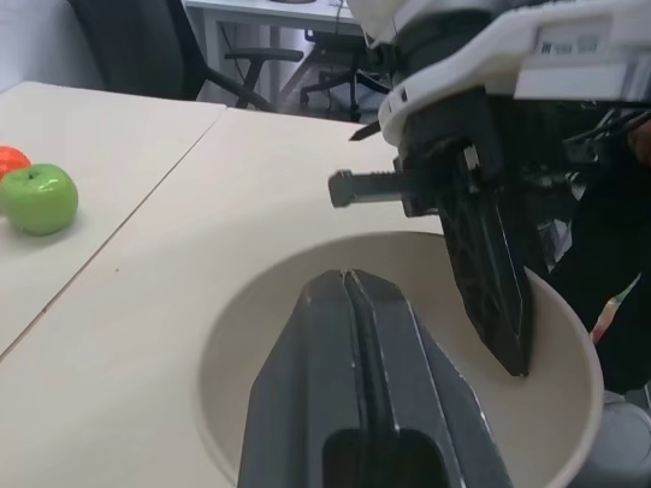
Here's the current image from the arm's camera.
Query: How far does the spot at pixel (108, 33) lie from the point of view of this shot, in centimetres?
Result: 89.4 cm
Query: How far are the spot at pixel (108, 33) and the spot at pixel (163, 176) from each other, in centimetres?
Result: 52.0 cm
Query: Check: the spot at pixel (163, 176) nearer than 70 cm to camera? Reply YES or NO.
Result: YES
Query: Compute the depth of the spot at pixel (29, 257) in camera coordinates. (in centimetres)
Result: 42.0 cm
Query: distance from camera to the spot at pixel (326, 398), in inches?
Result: 2.4 in
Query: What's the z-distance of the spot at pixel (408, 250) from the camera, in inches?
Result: 6.5 in
